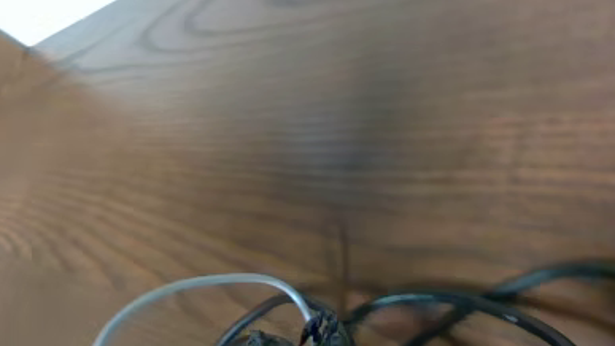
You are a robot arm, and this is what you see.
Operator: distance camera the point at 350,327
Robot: ~210 mm.
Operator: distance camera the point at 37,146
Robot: ~607 mm.
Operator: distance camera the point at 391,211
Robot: ~226 mm.
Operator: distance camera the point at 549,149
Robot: ~194 mm.
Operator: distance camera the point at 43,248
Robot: ~454 mm.
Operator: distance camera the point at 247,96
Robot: ~349 mm.
